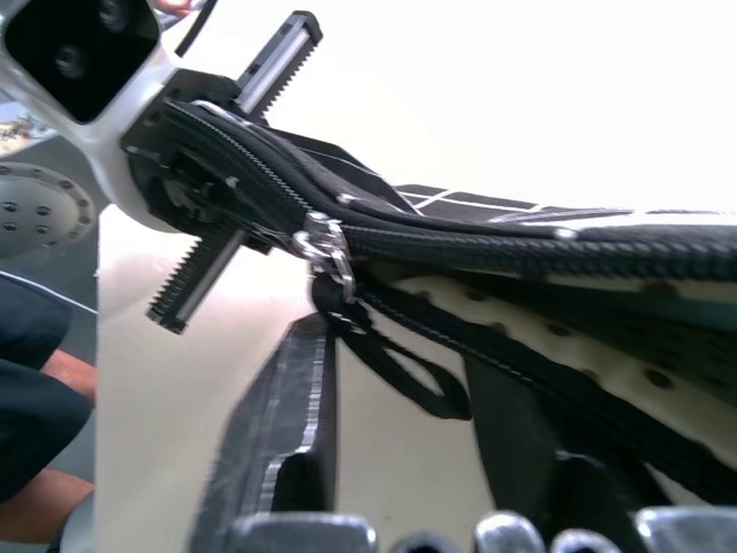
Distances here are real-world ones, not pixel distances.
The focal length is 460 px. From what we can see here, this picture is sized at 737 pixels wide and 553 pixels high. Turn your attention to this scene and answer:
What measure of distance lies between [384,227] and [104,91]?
0.306 ft

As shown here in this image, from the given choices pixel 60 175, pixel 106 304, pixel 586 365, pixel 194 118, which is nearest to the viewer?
pixel 586 365

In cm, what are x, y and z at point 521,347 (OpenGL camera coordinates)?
(2.3, -1.0, -6.7)

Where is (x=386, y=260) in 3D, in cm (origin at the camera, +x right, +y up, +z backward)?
(0.4, 0.3, -7.7)

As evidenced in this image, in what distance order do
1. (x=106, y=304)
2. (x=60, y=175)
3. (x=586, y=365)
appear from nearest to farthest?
(x=586, y=365) < (x=60, y=175) < (x=106, y=304)

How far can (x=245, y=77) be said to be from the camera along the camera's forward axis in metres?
0.138

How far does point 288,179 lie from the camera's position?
0.284 feet

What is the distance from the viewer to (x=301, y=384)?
68mm

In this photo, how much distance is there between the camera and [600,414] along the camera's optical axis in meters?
0.063

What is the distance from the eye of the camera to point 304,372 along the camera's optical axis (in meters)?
0.070

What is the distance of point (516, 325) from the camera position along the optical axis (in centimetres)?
6.8

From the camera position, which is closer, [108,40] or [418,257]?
[418,257]

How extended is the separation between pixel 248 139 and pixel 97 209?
16.2 centimetres

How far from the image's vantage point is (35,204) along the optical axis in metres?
0.195

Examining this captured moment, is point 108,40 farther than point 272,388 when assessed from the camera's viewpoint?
Yes

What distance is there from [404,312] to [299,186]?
0.031 m

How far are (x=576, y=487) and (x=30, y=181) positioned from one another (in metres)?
0.221

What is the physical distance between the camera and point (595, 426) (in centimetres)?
6.3

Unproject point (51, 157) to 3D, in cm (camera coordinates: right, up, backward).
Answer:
(-12.8, 4.9, -18.4)

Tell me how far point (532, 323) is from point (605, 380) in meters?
0.012

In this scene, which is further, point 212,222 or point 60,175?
point 60,175

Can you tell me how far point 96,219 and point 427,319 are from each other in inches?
8.25

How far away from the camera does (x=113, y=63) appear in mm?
116
